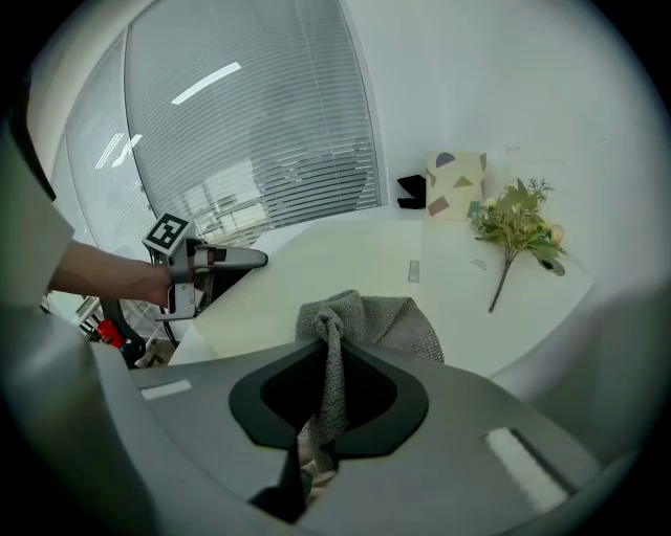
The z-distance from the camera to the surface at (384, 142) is 46.6 centimeters.
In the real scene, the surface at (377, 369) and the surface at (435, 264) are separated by 24.5 centimeters, point to point.
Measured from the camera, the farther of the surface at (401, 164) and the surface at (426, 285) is the surface at (401, 164).
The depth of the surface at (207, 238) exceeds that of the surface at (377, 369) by 59.2 centimeters.
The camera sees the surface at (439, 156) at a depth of 31.3 centimeters.
